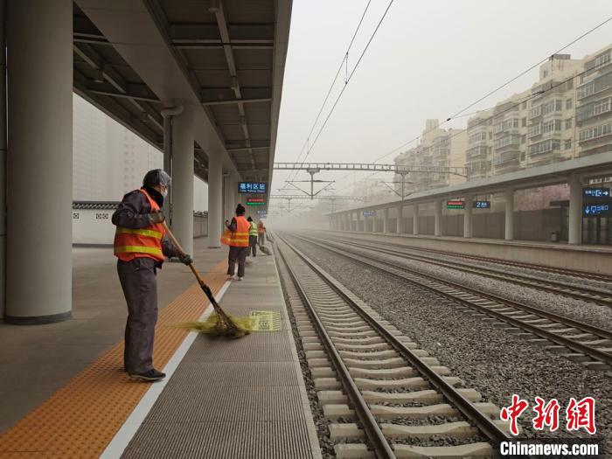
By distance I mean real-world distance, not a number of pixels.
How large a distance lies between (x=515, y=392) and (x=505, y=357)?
128 cm

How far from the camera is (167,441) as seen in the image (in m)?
2.92

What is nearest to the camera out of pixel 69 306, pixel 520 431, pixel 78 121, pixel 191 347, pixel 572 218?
pixel 520 431

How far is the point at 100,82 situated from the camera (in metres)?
13.9

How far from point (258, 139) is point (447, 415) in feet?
72.2

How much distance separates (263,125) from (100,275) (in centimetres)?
1158

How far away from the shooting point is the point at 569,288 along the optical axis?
456 inches

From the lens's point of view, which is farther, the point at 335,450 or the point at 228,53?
the point at 228,53

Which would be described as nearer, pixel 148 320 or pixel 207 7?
pixel 148 320

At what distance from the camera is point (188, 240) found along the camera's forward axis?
49.6 feet

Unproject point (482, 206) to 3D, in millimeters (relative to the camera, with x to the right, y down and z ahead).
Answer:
(15091, -1947, 36594)

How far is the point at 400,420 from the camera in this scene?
3666mm

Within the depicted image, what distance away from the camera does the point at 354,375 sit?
15.6ft

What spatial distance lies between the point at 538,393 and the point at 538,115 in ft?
152

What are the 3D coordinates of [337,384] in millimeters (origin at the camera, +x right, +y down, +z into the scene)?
(314, 1568, 4328)

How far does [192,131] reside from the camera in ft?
50.4

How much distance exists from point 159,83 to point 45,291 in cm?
862

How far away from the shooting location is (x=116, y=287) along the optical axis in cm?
996

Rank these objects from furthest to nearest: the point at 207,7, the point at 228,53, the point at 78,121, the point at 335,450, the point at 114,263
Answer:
the point at 78,121, the point at 114,263, the point at 228,53, the point at 207,7, the point at 335,450

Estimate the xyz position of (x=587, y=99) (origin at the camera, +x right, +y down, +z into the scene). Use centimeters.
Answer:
(2378, -1099, 3603)

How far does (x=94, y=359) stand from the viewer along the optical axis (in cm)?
464

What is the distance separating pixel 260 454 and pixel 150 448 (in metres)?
0.73

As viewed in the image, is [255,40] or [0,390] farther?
[255,40]
